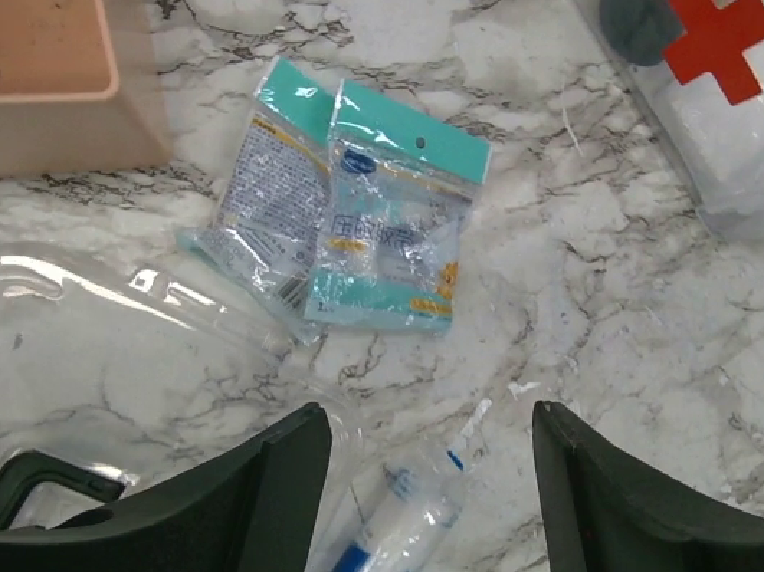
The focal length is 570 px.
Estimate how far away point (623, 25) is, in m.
0.267
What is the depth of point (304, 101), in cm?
23.2
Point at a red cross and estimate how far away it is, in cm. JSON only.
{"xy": [718, 33], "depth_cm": 22.7}
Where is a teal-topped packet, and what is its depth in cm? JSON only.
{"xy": [409, 171], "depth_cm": 24.4}
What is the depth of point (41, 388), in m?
0.225
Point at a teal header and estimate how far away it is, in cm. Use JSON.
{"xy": [380, 121], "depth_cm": 23.5}
